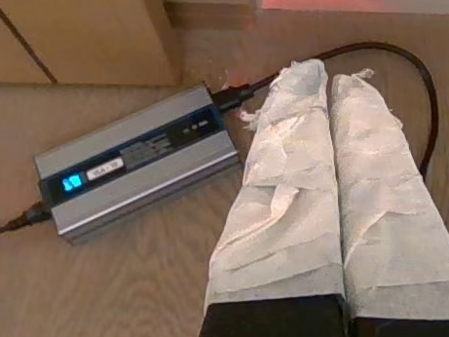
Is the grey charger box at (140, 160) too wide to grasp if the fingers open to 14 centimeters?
no
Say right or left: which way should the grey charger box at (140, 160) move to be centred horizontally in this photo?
right
